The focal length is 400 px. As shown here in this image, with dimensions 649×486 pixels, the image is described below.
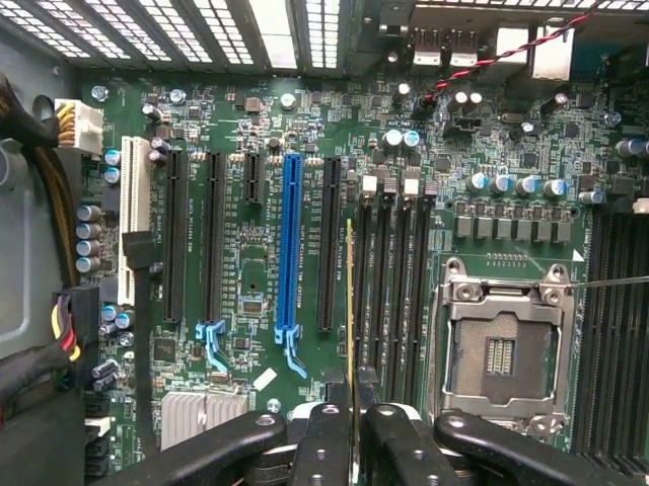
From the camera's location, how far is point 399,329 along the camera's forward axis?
0.700 feet

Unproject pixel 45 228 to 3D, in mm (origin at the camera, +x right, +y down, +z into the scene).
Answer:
(-141, -10, 200)

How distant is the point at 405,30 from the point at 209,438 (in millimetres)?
183

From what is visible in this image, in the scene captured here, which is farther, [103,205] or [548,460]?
[103,205]

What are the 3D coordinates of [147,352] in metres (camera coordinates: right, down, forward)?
(-0.094, 0.056, 0.213)

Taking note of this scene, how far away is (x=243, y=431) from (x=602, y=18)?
21.8 cm

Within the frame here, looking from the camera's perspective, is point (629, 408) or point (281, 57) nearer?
point (281, 57)

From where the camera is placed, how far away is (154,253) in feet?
0.704

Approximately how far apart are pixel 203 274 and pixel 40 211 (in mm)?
85

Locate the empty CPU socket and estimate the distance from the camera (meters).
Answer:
(498, 354), 0.214 meters

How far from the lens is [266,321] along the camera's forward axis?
21.7cm

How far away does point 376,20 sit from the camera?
0.184 meters

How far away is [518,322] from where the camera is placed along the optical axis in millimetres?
211

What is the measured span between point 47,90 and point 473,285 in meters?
0.237

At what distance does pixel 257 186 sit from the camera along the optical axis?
7.98 inches

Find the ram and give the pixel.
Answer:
[351, 304]

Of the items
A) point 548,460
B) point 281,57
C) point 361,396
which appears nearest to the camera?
point 548,460

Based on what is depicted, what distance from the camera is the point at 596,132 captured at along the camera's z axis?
20.9 cm

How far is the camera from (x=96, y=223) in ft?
0.704
